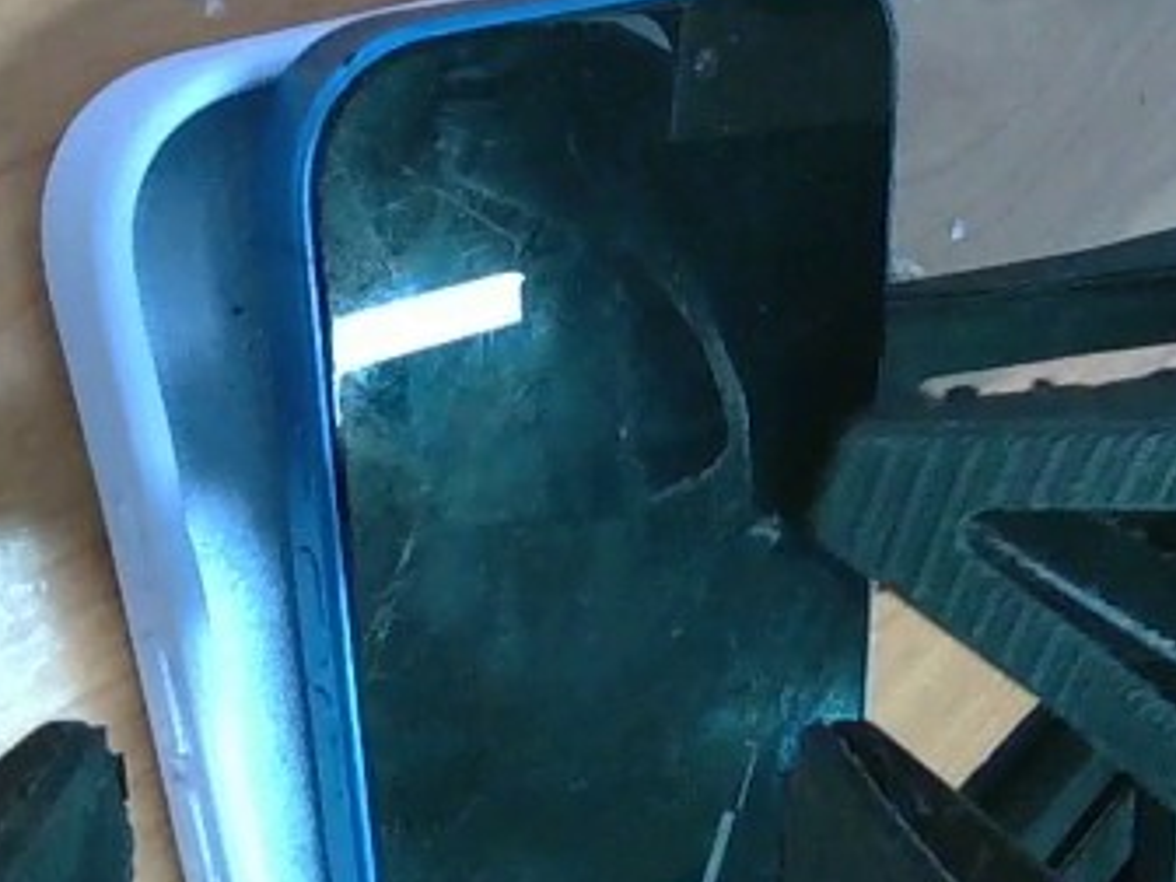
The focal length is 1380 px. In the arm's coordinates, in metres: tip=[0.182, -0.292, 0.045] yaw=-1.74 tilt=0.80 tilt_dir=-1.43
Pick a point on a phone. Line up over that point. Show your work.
Phone: pixel (575, 222)
Going straight down, the gripper lands at: (226, 673)
Offset right in the picture ≈ 0.030 m
Offset up in the picture ≈ 0.036 m
Picture right, in the arm's axes = (cos(yaw), sin(yaw)) = (cos(-1.74), sin(-1.74)) = (-0.168, -0.986)
Picture up, in the arm's axes = (-sin(yaw), cos(yaw)) = (0.986, -0.168)
Move = offset right · picture right + offset up · picture up = 0.030 · (-0.168, -0.986) + 0.036 · (0.986, -0.168) = (0.030, -0.036) m
Goal = tip + move = (0.182, -0.292) + (0.030, -0.036) = (0.212, -0.328) m
Distance to move = √(0.030² + (-0.036)²) = 0.047 m
Lined up already (within 0.02 m)? 0.047 ≥ 0.02, so no
